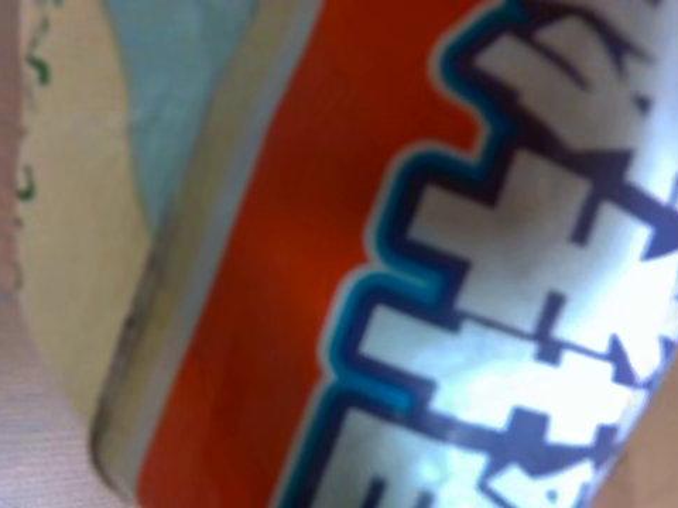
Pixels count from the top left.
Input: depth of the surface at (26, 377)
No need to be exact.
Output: Around 11in.
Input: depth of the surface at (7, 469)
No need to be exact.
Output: Around 11in.
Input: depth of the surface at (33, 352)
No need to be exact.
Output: Around 12in.
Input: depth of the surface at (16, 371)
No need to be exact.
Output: Around 11in.
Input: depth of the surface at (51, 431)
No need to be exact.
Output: Around 12in.
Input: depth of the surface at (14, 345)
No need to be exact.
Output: Around 11in.
